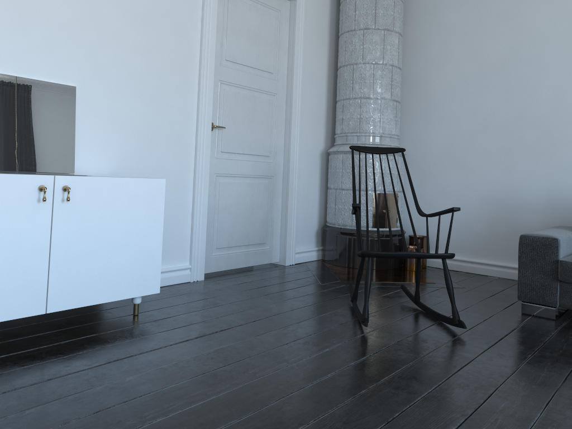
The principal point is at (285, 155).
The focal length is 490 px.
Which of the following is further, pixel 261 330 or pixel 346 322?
pixel 346 322

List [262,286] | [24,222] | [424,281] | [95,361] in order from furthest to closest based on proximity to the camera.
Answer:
[424,281], [262,286], [24,222], [95,361]

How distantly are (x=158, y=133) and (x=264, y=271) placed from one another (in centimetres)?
144

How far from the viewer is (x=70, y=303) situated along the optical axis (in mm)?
2258

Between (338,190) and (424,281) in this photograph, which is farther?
(338,190)

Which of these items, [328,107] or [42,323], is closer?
[42,323]

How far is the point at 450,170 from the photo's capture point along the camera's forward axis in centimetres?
448

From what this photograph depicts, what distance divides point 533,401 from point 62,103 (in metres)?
2.65

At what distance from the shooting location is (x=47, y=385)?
1.73 m

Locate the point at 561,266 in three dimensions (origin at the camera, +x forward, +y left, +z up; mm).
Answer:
(2824, -1583, -636)

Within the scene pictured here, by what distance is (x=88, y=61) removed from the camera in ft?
9.55

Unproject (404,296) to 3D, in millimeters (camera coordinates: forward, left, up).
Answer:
(3316, -796, -947)

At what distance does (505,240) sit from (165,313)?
2.91 meters

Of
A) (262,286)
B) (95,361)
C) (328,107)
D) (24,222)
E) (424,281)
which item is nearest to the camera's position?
(95,361)

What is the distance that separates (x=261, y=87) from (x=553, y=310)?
2.63m

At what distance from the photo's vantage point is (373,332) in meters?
2.49

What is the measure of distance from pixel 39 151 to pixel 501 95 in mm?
3587

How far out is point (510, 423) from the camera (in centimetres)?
159

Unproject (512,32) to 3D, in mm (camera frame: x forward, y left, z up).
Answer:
(4207, -1937, 1054)

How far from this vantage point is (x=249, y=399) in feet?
5.53

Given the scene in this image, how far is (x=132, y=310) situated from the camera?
107 inches

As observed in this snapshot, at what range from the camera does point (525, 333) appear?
2.58 metres

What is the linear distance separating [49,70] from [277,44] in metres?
2.06
